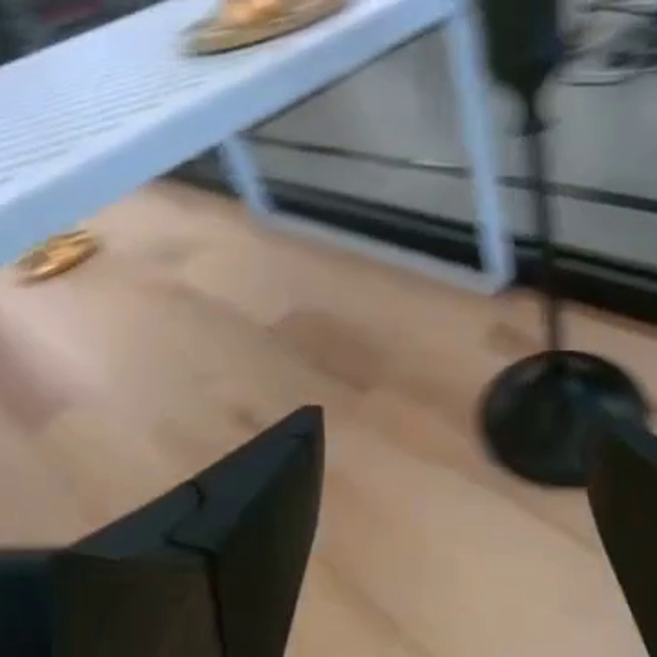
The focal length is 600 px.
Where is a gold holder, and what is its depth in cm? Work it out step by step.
Location: (55, 261)
Endpoints: (19, 271), (94, 239)
Apparent size = sqrt((94 - 19)^2 + (271 - 239)^2) = 82 px
Physical size: about 6.4 cm
Depth = focal length * physical size / apparent size = 600 * 6.4 / 82 = 46.8 cm
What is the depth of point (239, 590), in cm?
6.5
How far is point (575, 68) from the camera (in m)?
2.792
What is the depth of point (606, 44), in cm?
278.6
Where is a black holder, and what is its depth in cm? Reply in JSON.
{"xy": [557, 398], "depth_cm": 23.7}
